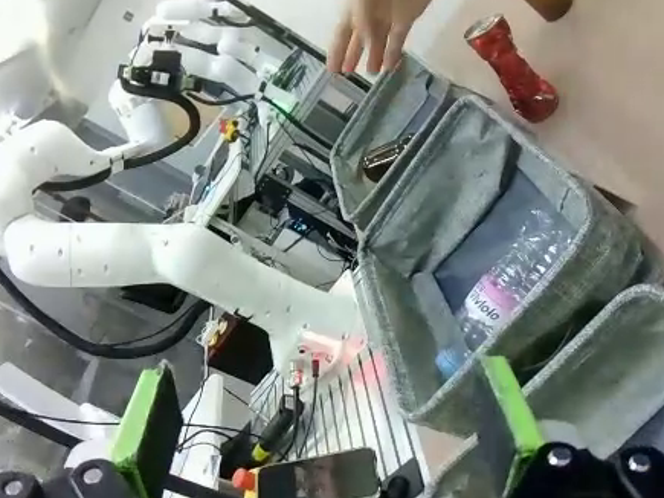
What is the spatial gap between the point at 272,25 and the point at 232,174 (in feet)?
2.647

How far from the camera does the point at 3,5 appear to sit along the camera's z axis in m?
2.708

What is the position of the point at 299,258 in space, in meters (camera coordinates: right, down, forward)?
(-0.154, 0.048, 2.668)

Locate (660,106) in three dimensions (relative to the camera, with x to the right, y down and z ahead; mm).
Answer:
(309, -131, 444)

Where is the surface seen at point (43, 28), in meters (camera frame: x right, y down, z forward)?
(-2.152, -1.643, 3.519)

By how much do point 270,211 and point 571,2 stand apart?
6.546 feet

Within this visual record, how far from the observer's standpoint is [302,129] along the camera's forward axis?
2321mm

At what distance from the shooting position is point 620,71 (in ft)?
1.680

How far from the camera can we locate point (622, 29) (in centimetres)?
53.1

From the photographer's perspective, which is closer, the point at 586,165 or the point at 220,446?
the point at 586,165

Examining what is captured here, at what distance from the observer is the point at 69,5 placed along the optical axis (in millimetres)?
3707

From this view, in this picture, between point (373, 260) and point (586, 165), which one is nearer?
point (586, 165)

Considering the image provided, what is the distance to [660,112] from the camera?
0.443m

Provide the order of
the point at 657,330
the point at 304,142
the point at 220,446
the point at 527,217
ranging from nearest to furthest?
the point at 657,330
the point at 527,217
the point at 220,446
the point at 304,142

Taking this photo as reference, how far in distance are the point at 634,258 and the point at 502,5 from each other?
596 mm

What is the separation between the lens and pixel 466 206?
605 millimetres

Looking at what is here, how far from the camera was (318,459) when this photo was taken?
71.6cm

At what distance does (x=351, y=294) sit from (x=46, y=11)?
3601 mm

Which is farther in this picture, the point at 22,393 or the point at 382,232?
the point at 22,393

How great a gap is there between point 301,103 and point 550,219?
189.7 centimetres

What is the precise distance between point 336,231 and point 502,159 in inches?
79.61

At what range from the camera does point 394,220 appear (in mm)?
633

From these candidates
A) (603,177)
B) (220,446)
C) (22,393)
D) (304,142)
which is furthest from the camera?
(304,142)
